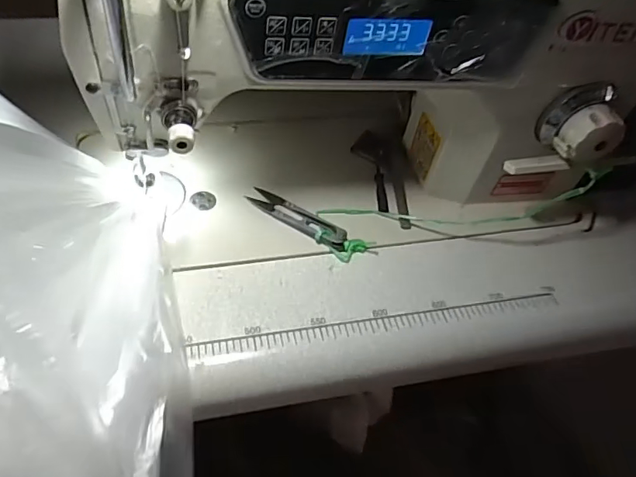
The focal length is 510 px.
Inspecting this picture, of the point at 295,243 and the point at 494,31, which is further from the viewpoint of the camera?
the point at 295,243

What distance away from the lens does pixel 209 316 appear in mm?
382

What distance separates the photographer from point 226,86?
1.108ft

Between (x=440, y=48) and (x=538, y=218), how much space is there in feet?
0.698

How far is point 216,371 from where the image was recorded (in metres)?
0.360

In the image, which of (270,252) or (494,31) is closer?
(494,31)

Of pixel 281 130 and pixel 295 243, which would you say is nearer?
pixel 295 243

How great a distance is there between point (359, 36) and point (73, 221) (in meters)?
0.229

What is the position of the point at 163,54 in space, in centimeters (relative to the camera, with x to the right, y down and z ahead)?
(-9.6, -11.4, 30.7)

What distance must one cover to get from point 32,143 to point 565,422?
2.927 ft

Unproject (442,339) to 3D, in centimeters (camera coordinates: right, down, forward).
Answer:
(9.5, 7.7, 40.4)

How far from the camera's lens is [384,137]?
517 millimetres

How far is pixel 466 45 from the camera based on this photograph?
1.120 feet

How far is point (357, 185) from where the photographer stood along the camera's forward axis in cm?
48.1

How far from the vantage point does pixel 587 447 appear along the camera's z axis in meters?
0.851

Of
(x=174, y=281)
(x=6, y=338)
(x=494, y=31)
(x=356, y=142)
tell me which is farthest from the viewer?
(x=356, y=142)

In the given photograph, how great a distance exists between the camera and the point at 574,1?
33.6 centimetres

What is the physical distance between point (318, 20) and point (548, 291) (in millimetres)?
286

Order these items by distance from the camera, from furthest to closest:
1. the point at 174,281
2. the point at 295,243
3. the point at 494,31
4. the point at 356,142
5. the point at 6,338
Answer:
the point at 356,142, the point at 295,243, the point at 174,281, the point at 494,31, the point at 6,338

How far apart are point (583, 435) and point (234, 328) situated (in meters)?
0.722

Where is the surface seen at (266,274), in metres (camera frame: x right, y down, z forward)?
(-0.042, 0.029, 0.412)

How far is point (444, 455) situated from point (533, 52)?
2.447 feet

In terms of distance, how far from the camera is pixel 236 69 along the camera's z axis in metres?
0.325
